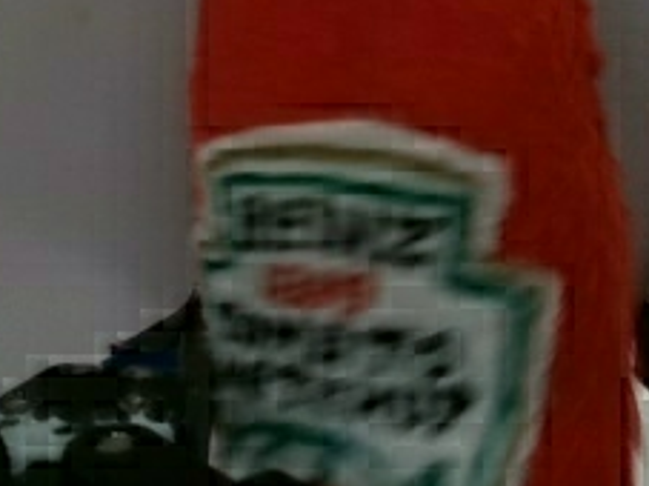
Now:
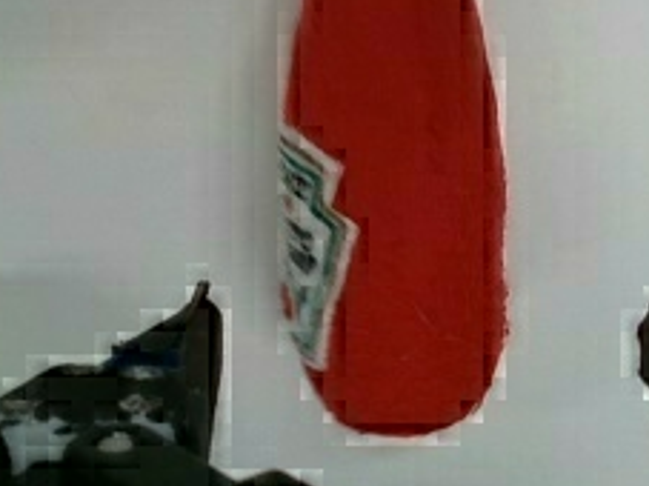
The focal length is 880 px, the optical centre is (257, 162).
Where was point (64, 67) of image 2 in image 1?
out of view
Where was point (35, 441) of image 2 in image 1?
on the gripper
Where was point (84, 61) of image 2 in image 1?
out of view
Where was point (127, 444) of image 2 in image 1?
on the gripper
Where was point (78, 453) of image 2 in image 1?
on the gripper
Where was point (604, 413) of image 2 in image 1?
out of view
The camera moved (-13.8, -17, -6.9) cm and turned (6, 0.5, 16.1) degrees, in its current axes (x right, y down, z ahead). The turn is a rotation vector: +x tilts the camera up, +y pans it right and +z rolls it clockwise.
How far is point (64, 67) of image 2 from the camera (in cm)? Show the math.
In image 1: out of view, so can't triangulate
Estimated depth: about 29.7 cm
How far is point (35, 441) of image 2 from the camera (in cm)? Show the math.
In image 1: it moves with the camera, so can't triangulate
Estimated depth: about 10.0 cm
